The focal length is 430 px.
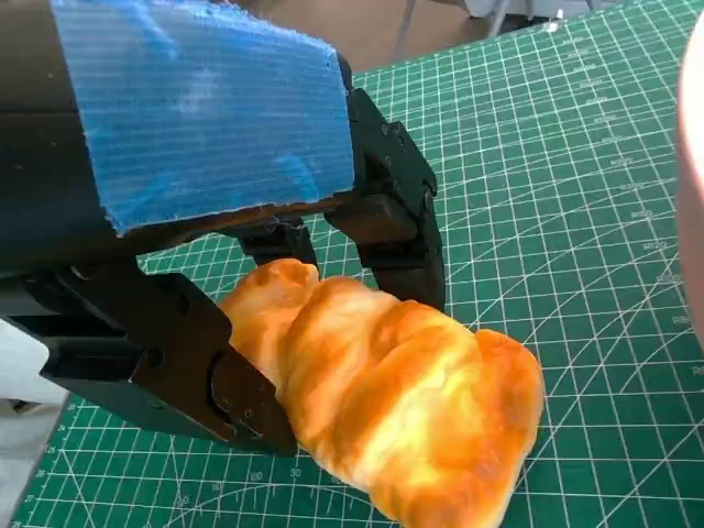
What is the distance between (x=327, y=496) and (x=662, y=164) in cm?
18.8

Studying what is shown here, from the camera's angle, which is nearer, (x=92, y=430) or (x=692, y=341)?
(x=692, y=341)

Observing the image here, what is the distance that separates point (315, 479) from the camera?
15.0 cm

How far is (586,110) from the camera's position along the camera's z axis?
0.213 meters

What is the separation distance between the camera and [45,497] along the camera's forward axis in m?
0.180

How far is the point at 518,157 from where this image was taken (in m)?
0.209

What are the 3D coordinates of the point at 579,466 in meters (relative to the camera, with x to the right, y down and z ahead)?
(0.068, 0.060, 0.128)

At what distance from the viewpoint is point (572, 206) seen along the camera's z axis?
0.183 metres

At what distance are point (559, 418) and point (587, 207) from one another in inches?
3.61

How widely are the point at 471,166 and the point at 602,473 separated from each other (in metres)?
0.144

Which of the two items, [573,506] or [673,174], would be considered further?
[673,174]

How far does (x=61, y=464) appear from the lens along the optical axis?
18.8 cm

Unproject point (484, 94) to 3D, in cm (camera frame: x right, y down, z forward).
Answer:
(7.7, -10.0, 24.7)

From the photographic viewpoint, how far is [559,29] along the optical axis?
26.0 centimetres

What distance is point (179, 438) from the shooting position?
0.580 feet

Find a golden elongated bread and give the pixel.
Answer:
(385, 396)

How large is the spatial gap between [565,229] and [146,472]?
0.198 m
